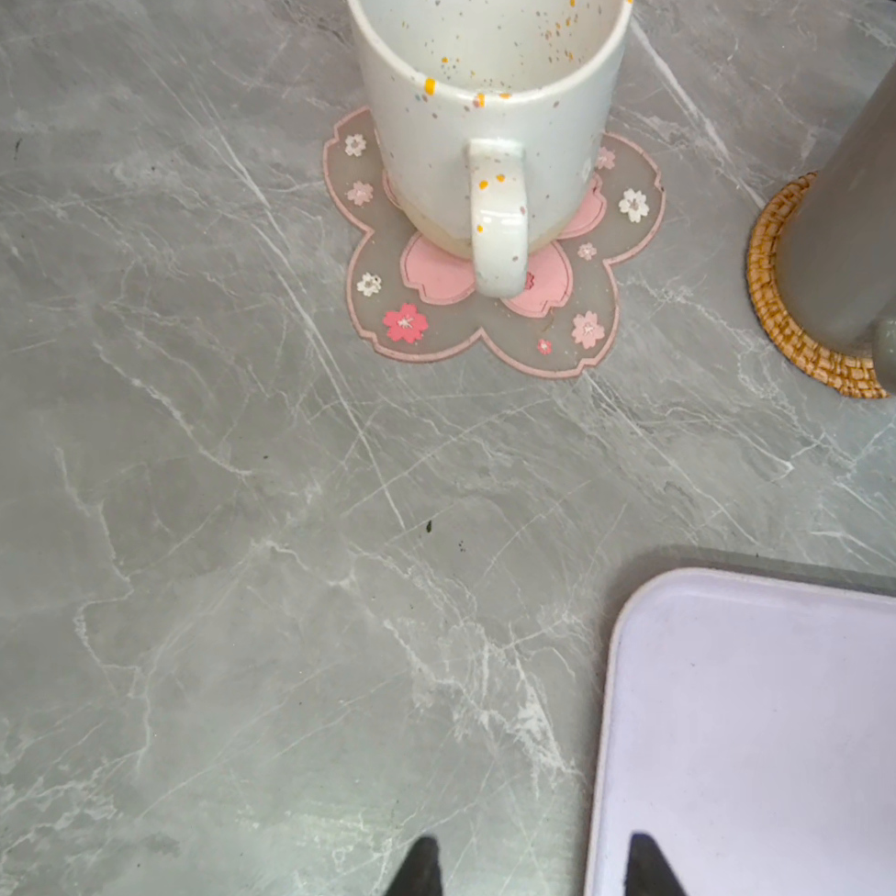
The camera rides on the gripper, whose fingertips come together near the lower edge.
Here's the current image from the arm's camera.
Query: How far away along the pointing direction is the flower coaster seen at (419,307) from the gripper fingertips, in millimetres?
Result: 219 mm
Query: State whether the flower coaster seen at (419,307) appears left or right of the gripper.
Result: Left
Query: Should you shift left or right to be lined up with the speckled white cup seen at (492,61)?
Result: Left
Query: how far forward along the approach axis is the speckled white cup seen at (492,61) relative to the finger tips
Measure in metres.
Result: 0.258 m
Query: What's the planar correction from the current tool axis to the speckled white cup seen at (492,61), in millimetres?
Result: 14 mm to the left / 133 mm up
